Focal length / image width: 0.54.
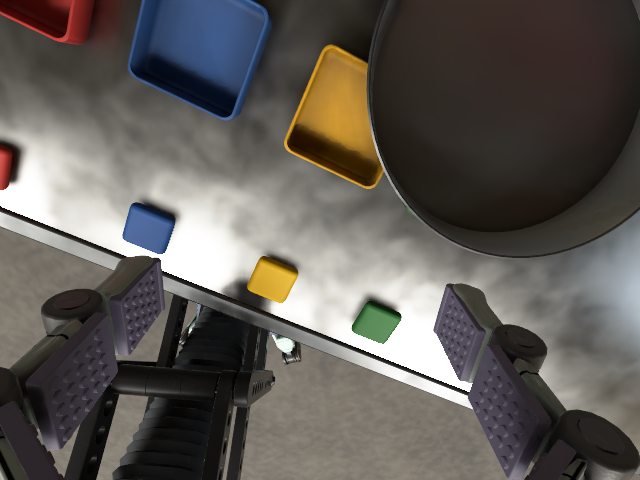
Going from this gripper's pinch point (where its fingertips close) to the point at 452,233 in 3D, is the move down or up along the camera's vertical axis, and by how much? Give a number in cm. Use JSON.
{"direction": "up", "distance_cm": 2.7}

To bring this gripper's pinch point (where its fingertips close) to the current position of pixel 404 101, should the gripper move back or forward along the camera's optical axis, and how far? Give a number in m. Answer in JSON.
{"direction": "forward", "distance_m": 0.175}

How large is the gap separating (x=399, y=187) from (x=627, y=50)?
23.9 cm

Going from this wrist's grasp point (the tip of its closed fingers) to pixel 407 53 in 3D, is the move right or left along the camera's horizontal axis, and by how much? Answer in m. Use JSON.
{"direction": "right", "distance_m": 0.081}

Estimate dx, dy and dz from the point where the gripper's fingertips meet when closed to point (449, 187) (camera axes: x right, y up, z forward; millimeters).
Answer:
(128, 70, 195)

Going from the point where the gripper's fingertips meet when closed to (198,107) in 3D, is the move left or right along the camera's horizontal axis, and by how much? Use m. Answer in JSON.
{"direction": "left", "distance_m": 0.105}

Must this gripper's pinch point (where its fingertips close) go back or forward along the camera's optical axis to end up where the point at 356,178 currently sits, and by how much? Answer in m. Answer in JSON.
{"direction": "forward", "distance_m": 0.224}

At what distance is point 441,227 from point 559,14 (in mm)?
208

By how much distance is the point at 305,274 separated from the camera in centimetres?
42.7

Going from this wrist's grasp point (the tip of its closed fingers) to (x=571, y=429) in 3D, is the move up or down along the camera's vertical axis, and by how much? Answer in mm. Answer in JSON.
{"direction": "down", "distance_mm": 21}

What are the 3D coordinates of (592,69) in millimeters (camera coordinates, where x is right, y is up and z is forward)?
(244, 152, 319)

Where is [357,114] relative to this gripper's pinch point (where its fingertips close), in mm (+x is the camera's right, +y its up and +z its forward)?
(43, 145, 213)

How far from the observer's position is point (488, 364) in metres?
0.103

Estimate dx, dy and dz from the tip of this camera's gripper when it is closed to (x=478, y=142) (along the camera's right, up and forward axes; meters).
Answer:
(0.151, 0.110, 0.188)

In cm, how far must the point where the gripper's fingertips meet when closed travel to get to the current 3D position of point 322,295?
30.4

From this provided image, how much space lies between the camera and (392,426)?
179.2cm

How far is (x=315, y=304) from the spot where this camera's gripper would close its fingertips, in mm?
311

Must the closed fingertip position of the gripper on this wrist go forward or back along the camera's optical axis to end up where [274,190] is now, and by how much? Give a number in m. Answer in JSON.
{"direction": "forward", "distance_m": 0.248}

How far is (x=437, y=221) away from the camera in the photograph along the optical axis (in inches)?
12.89

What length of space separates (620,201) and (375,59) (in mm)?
251
